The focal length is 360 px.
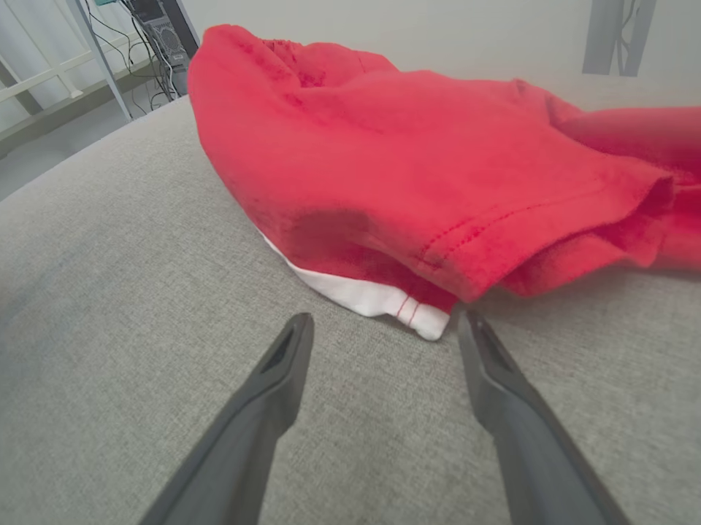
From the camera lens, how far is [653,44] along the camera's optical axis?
0.432 m

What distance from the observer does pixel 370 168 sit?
121mm

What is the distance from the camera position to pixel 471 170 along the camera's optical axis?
0.108 m

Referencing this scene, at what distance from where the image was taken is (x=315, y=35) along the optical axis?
0.761 m

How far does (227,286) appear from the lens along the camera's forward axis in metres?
0.166

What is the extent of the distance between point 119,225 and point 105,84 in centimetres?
257.0

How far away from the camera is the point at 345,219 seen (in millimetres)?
112

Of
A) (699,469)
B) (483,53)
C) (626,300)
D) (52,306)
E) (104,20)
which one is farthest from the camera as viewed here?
(104,20)

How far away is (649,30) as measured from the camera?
0.425 meters

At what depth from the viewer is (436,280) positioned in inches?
3.79

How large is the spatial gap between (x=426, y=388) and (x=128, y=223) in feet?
0.725

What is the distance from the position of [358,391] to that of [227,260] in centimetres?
10.0

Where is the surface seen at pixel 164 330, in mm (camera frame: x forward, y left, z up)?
(160, 80, -30)

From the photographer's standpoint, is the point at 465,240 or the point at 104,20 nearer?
the point at 465,240

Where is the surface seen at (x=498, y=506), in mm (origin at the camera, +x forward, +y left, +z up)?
(79, -35, -59)

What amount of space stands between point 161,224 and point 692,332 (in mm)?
250

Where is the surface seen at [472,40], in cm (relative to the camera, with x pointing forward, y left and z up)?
(56.8, -19.0, 34.5)

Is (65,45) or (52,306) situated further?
(65,45)

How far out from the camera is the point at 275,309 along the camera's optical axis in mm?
146

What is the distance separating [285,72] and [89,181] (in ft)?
0.674

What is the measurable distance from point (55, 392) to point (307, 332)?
0.465 feet

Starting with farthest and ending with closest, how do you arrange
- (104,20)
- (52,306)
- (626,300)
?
1. (104,20)
2. (52,306)
3. (626,300)
